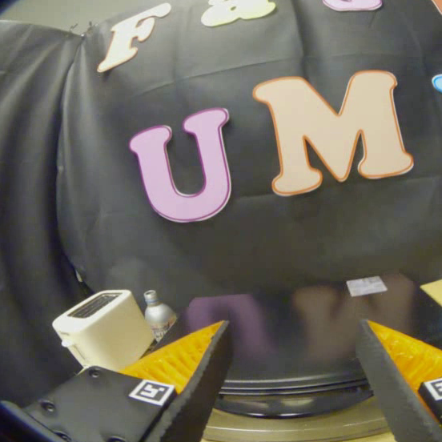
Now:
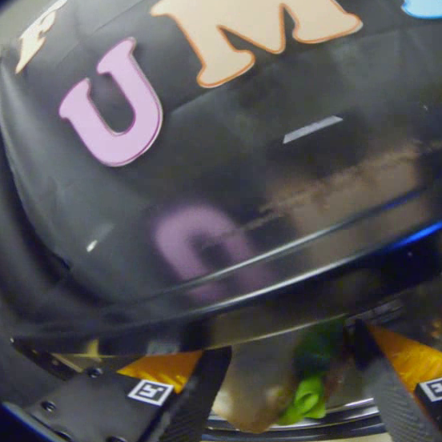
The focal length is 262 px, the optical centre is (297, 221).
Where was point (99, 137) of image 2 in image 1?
[162, 187]
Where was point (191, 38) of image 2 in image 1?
[279, 139]
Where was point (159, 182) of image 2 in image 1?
[203, 249]
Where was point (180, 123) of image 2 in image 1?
[241, 210]
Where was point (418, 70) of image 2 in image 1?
[439, 215]
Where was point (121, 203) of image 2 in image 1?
[158, 251]
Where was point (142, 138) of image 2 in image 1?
[202, 208]
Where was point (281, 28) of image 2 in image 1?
[351, 156]
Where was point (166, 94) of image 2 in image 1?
[239, 179]
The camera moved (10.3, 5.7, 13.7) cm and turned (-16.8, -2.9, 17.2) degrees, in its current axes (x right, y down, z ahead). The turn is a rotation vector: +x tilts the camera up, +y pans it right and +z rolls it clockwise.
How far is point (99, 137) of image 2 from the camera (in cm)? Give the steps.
Match in image 1: (162, 187)
Lens distortion: too large to triangulate
Depth ≈ 45.4 cm
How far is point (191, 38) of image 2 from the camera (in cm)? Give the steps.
Match in image 1: (279, 139)
Lens distortion: too large to triangulate
Depth ≈ 35.0 cm
